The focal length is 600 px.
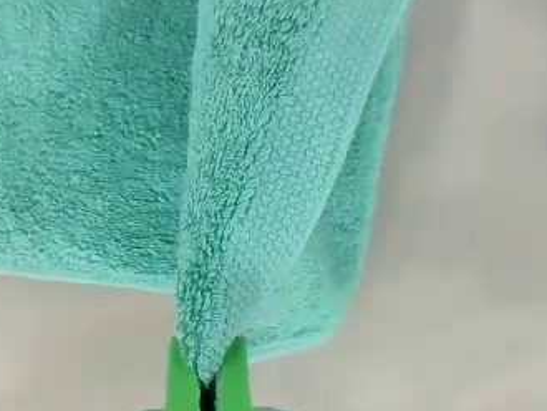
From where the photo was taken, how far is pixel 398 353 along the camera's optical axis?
28.3cm

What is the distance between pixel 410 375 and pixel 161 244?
0.144 meters

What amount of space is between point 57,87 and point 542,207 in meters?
0.221

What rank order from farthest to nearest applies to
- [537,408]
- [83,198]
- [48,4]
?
1. [537,408]
2. [83,198]
3. [48,4]

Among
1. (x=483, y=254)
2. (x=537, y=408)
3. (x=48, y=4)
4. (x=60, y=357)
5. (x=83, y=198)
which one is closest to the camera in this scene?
(x=48, y=4)

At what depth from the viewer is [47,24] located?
0.647ft

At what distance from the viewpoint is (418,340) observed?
283 mm

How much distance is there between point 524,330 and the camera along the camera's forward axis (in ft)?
0.970

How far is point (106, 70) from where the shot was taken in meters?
0.208

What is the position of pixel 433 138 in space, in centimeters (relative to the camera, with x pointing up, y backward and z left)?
(2.8, -24.4, -6.7)

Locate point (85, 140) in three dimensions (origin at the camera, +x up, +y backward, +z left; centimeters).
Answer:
(2.5, -21.6, 7.0)

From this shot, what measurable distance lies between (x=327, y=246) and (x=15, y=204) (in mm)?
126

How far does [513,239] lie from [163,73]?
17.7 cm

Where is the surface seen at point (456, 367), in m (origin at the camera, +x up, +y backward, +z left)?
(-0.083, -0.295, -0.096)

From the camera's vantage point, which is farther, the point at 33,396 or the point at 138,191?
the point at 33,396

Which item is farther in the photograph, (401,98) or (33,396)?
(33,396)

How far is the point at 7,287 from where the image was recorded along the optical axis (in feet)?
0.763

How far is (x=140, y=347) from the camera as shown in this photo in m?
0.255

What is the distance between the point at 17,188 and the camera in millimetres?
217

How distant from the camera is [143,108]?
216 millimetres

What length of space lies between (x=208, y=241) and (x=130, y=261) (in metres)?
0.101

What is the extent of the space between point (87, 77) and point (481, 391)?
255mm

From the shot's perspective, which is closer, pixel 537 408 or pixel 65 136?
pixel 65 136
